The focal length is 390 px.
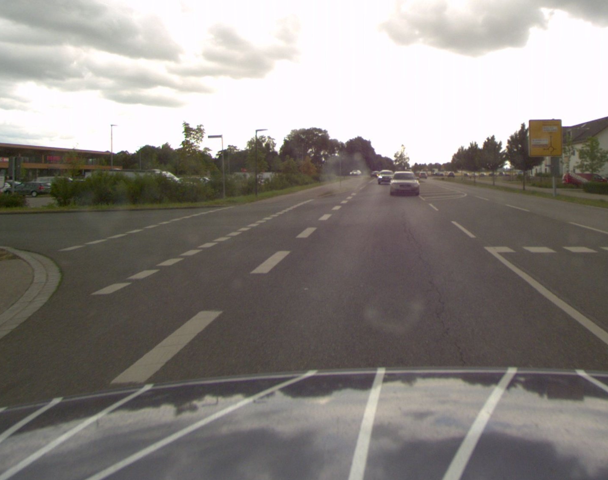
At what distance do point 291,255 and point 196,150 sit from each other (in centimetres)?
2023

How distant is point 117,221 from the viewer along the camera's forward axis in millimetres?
15749

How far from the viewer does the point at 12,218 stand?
62.7ft

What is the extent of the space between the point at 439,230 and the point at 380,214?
372 centimetres

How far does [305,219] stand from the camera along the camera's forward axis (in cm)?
1291

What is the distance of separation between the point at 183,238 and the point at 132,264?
106 inches

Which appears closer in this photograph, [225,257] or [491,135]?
[225,257]

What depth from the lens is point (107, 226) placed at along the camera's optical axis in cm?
1425

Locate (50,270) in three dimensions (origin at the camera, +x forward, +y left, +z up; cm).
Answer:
(829, 441, -45)

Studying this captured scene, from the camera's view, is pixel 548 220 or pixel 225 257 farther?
pixel 548 220

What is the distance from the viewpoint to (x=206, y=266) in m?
7.48

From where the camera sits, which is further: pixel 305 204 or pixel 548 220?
pixel 305 204

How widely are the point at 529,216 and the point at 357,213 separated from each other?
6.09 m

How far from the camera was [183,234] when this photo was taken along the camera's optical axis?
11.5 metres

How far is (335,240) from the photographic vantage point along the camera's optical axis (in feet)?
30.3

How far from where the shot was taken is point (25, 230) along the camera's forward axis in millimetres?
14405

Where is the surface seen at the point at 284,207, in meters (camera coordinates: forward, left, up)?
(17.98, 0.74, 1.54)

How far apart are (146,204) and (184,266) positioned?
17.5 meters

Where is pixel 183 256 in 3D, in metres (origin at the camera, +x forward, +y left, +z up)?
(8.52, 2.27, -0.25)

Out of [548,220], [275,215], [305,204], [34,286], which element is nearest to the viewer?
[34,286]

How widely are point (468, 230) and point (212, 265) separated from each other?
259 inches

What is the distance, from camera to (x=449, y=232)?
9670mm

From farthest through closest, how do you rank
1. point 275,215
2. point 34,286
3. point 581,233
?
1. point 275,215
2. point 581,233
3. point 34,286
